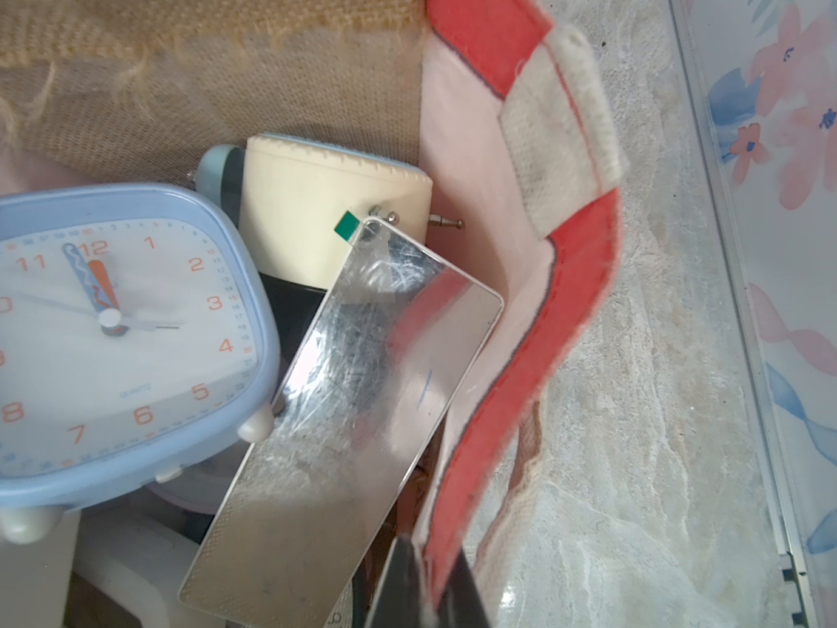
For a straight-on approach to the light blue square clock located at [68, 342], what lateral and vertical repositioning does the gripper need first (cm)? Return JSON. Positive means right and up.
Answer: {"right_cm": -11.6, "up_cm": 2.8}
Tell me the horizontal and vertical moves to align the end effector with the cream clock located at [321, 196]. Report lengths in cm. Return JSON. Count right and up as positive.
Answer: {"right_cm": -5.0, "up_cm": 5.9}
